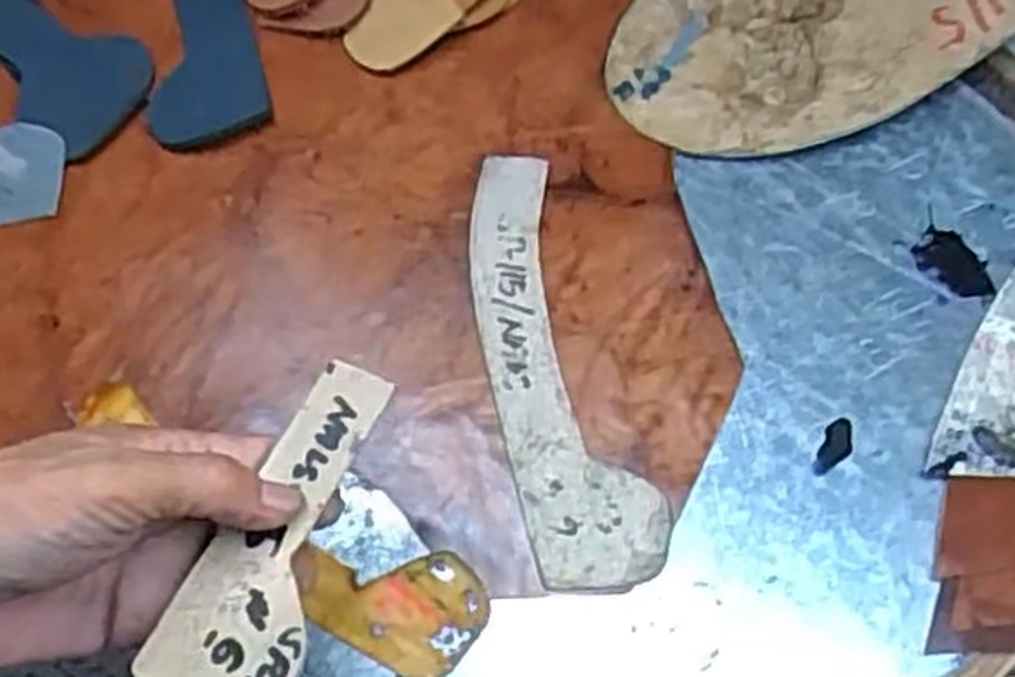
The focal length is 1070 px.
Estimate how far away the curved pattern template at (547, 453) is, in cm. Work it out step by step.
Edges: (492, 155), (616, 594)
Real size ≈ 19.9 cm
Apparent size = √((616 - 492)² + (594 - 155)²) = 456 px
Distance from the camera = focal length · real size / apparent size = 1070 · 19.9 / 456 = 46.7 cm
